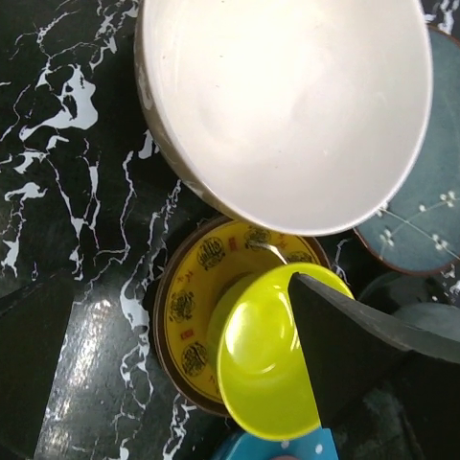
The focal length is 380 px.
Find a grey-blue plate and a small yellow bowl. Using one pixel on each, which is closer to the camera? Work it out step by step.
Grey-blue plate: pixel (422, 232), depth ≈ 33.8 cm
Small yellow bowl: pixel (262, 374), depth ≈ 27.3 cm
Comparison: 27.3 < 33.8
Answer: small yellow bowl
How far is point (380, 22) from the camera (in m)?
0.231
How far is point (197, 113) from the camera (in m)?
0.245
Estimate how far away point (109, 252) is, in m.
0.244
